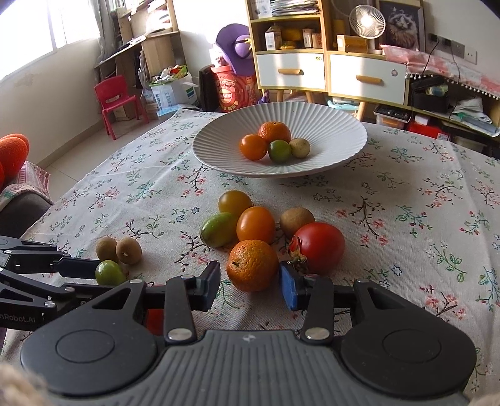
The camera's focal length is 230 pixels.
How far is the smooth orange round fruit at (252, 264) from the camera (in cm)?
14.9
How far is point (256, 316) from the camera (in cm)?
14.4
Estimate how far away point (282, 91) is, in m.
1.104
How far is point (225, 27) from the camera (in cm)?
100.5
